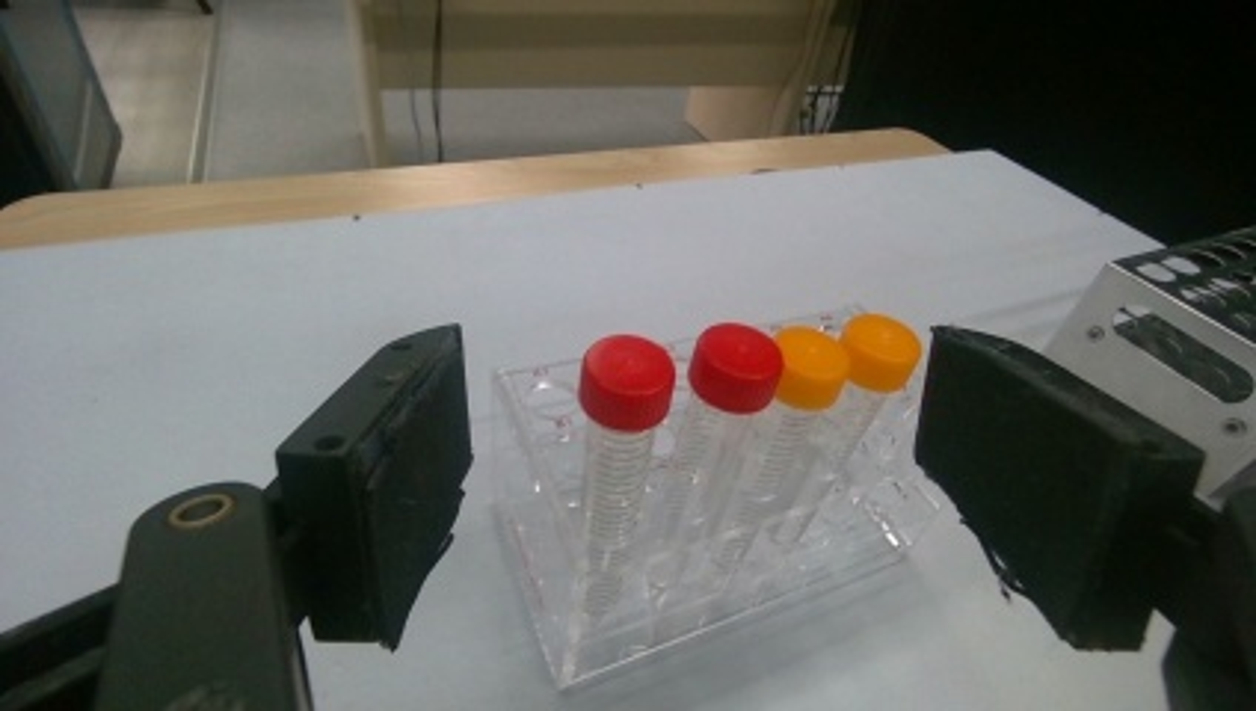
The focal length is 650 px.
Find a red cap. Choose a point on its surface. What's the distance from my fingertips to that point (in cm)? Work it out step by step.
Where the fingertips would meet: at (684, 366), depth ≈ 11.2 cm
Red cap: at (626, 368), depth ≈ 13.9 cm
Forward = object depth - fingertip depth = 13.9 - 11.2 = 2.7 cm
Right of the fingertips ≈ -1.0 cm
Down from the fingertips ≈ 0.1 cm
Distance = √(forward² + right² + down²) = √(2.7² + (-1.0)² + 0.1²) = 2.9 cm
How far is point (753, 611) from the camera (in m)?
0.239
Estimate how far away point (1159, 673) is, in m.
0.240
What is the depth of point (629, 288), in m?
0.383
